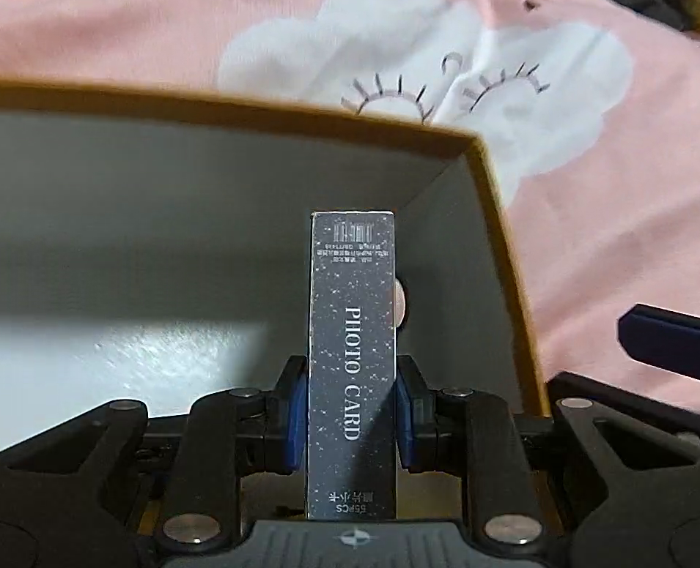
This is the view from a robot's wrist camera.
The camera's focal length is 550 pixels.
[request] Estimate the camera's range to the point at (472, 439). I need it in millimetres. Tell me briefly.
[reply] Close to 88 mm.
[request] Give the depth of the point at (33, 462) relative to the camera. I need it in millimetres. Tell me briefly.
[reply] Roughly 74 mm.
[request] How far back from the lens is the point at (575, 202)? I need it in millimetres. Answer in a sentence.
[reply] The depth is 234 mm.
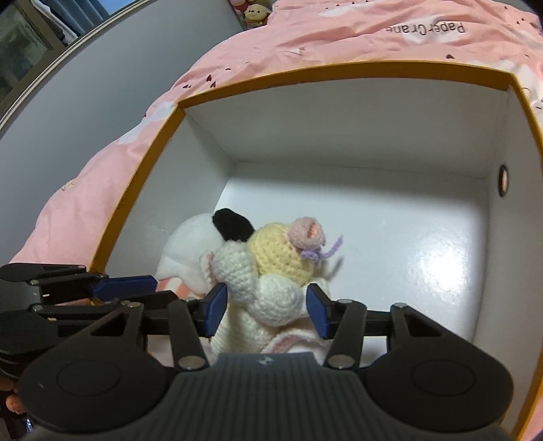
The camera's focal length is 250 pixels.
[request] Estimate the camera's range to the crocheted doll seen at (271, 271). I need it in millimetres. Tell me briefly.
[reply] Close to 166 mm.
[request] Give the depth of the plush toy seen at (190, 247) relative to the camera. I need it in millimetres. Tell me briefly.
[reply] Roughly 195 mm.
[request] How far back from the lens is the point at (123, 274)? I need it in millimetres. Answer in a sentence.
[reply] The depth is 212 mm.
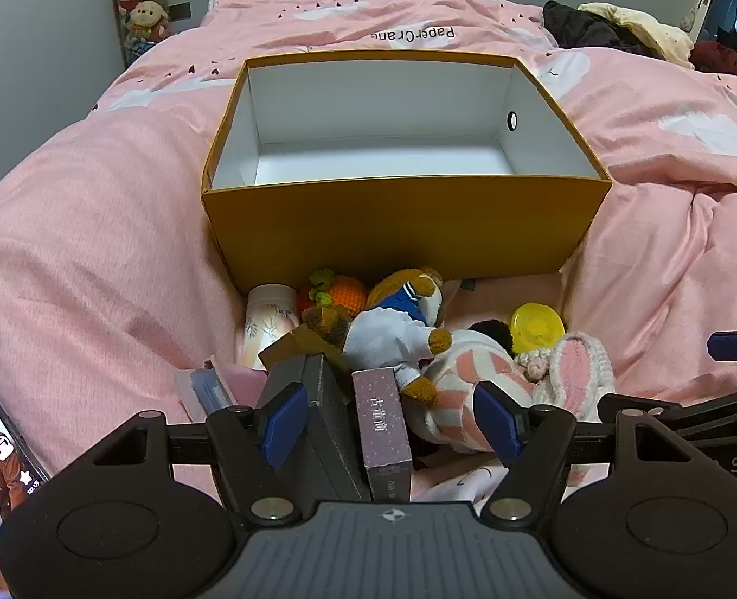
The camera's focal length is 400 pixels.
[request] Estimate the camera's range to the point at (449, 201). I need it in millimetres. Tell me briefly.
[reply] Close to 264 mm.
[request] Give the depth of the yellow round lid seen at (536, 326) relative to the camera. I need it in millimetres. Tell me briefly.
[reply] Roughly 321 mm.
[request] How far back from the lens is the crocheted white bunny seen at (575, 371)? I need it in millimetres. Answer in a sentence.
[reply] The depth is 222 mm.
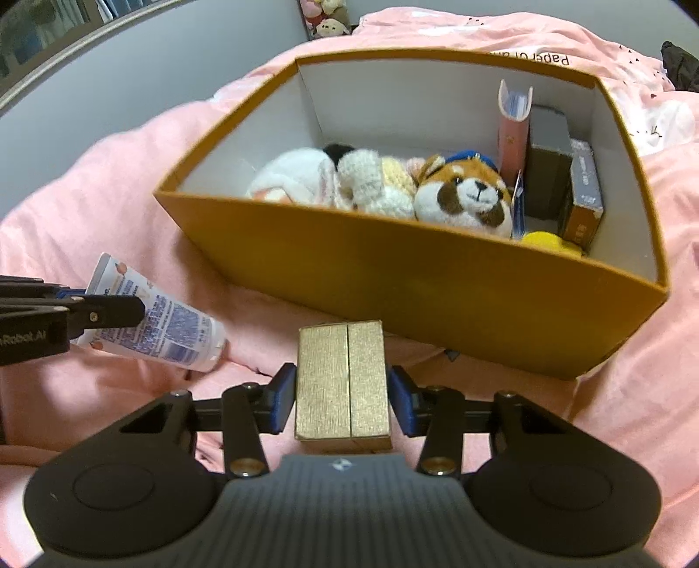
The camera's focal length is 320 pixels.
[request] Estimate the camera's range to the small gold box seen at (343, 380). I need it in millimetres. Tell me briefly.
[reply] Close to 129 mm.
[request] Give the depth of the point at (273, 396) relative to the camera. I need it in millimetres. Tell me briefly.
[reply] Roughly 100 mm.
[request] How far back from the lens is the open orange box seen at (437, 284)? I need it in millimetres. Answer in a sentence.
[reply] The depth is 146 mm.
